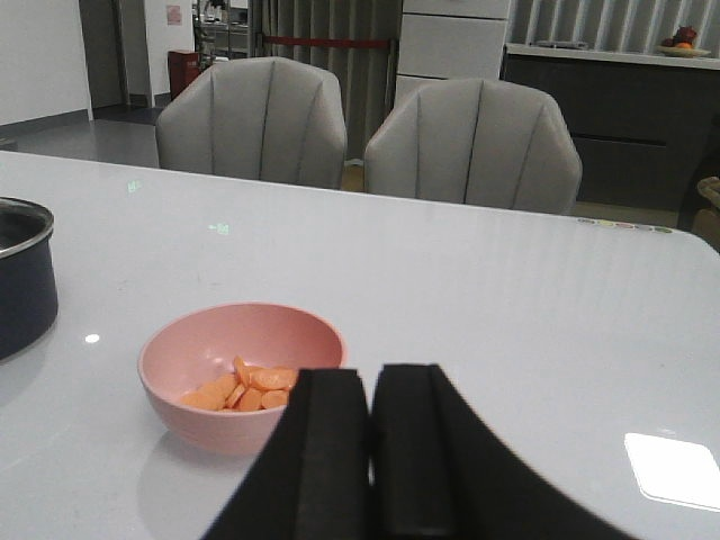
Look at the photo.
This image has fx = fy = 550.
The distance from the camera to the pot located at 28,295 comes out to 447 mm.
The distance from the camera to the bowl located at 196,349 comes out to 419 mm.
In the photo, the pot located at 28,295 is found to the left of the gripper.
